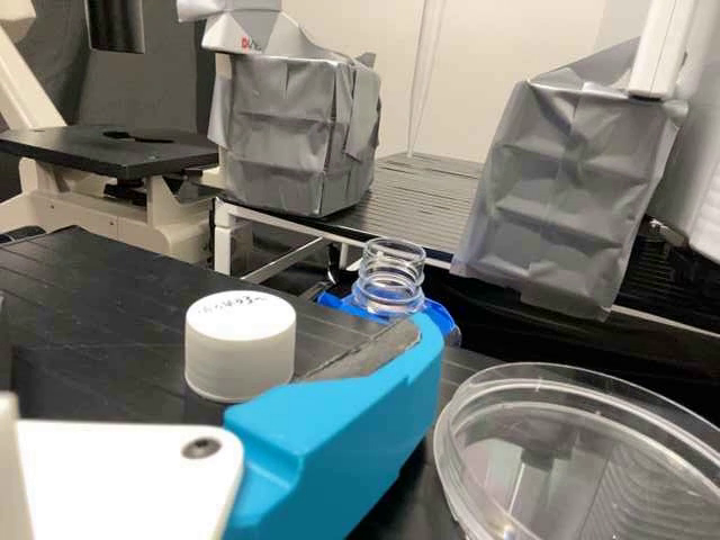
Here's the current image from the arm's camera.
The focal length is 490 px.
### Can the camera see the bottle right now?
Yes

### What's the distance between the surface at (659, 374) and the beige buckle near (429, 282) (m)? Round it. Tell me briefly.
I don't see a beige buckle.

